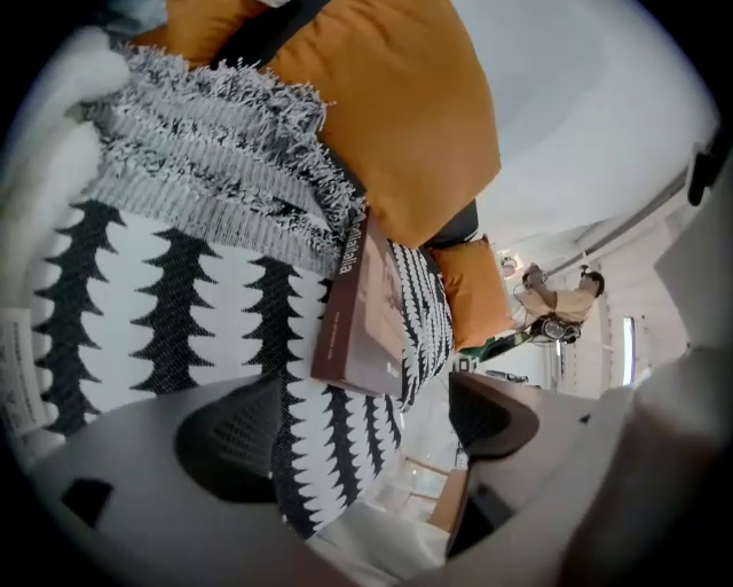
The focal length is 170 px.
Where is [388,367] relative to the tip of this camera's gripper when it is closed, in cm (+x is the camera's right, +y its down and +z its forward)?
(1.8, 3.0, 7.6)

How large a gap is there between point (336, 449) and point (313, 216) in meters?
0.226

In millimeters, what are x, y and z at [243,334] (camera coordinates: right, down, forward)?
(-78, 26, 96)

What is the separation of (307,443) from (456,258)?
2.585 feet

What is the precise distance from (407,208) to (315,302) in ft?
0.814

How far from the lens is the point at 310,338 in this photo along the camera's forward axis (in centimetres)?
13.8

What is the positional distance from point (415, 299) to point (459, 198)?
256 millimetres

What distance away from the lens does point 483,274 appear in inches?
26.92

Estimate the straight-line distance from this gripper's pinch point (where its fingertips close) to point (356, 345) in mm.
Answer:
33

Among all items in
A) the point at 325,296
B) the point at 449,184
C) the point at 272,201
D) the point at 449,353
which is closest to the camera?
the point at 272,201

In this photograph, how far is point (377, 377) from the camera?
0.158 meters

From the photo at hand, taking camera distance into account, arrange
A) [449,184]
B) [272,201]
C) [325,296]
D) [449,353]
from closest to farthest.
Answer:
[272,201], [325,296], [449,184], [449,353]

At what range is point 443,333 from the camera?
0.601 m

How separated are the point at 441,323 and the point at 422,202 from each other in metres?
0.431

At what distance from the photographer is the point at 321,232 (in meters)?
0.166

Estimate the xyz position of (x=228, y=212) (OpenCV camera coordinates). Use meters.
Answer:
(-0.094, -0.055, 0.094)

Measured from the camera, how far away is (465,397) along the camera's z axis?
6.1 centimetres

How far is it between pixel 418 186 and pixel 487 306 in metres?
0.672

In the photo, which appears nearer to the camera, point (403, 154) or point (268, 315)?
point (268, 315)

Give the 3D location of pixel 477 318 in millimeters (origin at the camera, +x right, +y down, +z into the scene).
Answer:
(494, 111, 693)

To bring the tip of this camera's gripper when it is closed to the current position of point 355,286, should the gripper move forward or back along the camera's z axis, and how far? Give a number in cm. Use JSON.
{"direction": "forward", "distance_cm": 4.7}

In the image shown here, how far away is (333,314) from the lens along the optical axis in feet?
0.487

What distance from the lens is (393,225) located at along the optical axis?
328 millimetres

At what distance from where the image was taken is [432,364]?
458mm

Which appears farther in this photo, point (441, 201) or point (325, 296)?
point (441, 201)

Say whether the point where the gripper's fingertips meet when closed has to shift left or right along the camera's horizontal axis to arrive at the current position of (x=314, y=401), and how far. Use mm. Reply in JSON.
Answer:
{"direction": "left", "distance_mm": 51}

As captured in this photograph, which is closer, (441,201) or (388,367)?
(388,367)
